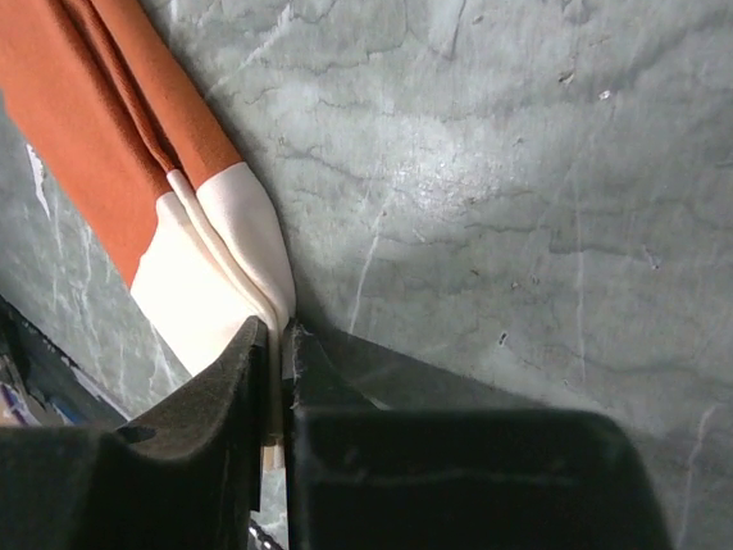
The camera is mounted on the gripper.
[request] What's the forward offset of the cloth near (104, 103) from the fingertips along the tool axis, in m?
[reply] 0.052 m
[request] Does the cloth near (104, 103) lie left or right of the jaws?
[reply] Left
